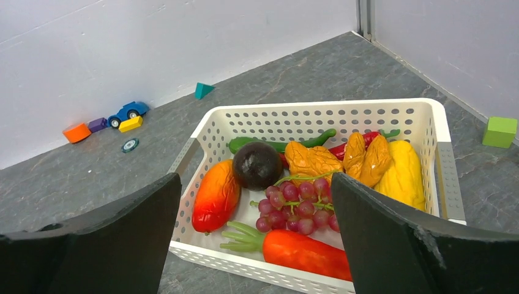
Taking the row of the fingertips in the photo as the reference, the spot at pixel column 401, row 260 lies below it.
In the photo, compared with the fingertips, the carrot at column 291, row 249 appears lower.
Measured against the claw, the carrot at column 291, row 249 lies right.
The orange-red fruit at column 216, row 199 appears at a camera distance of 31.9 cm.
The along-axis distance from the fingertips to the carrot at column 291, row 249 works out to 0.5 cm.
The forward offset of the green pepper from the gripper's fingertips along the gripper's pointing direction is 14.8 cm.
